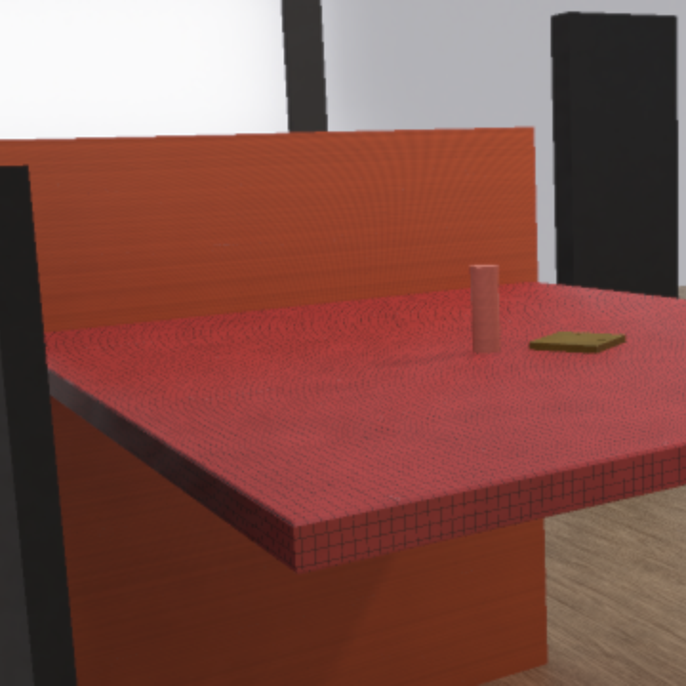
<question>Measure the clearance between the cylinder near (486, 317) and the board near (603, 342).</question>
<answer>2.9 centimeters</answer>
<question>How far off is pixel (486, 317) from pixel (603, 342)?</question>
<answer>11.8 centimeters</answer>
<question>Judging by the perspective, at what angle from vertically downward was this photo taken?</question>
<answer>81 deg</answer>
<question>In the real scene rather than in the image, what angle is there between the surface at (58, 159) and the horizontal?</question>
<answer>90 deg</answer>
